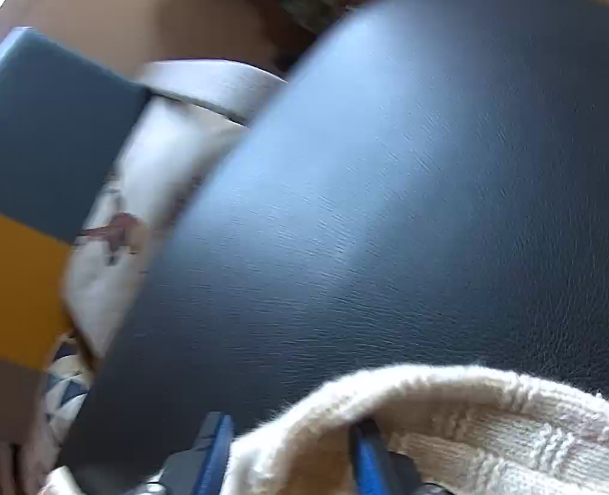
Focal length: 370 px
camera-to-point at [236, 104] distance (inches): 15.8
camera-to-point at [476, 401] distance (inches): 3.8
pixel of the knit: [498, 444]
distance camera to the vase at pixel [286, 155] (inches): Vase not visible.
